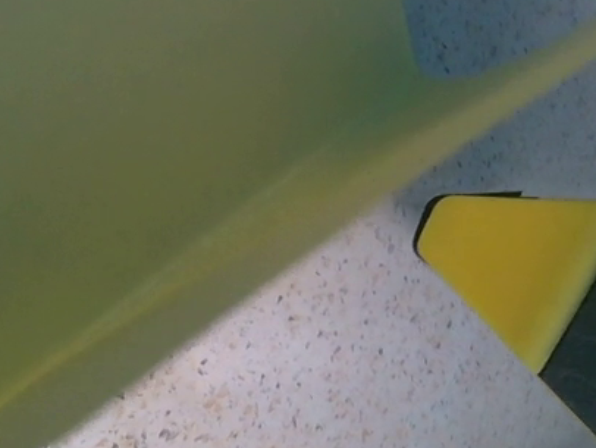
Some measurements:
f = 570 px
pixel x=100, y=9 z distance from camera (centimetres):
12
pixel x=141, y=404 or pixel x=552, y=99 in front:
pixel x=141, y=404
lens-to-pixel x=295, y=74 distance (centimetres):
16
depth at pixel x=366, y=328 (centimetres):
21
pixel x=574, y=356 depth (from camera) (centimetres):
11
